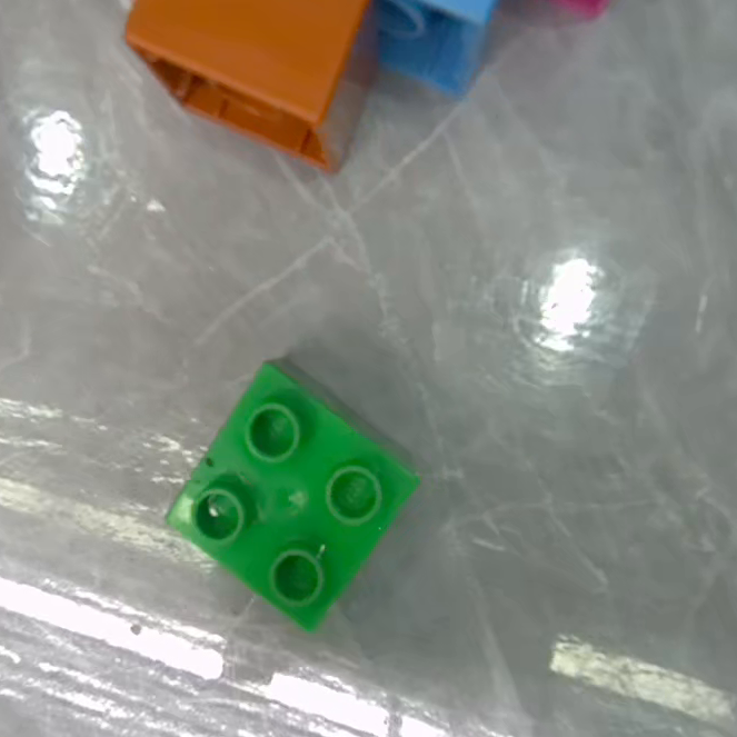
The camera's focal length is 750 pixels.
How wide is the green studded brick at (x=290, y=497) where the fingers would close on it?
A. 0.3 inches
B. 0.6 inches
C. 2.5 inches
D. 1.2 inches
D
At what distance from the camera does the green studded brick at (x=290, y=497) appear?
A. 4.9 inches
B. 3.4 inches
A
